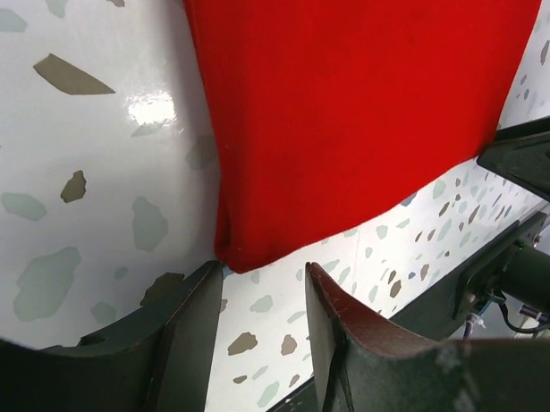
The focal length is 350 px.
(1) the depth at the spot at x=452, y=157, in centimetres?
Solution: I'd say 22.8 cm.
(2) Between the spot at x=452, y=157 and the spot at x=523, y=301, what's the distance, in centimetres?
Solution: The distance is about 26.7 cm.
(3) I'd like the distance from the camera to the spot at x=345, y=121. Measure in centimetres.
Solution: The spot at x=345, y=121 sits about 15.4 cm away.
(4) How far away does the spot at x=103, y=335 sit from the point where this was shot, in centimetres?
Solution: About 7.2 cm from the camera.
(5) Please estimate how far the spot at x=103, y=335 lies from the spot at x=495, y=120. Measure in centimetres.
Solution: Somewhere around 26.2 cm.
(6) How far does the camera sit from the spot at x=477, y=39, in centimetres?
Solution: Maybe 18.8 cm.
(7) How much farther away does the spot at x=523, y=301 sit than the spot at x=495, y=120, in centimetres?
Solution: 15.0 cm more distance.
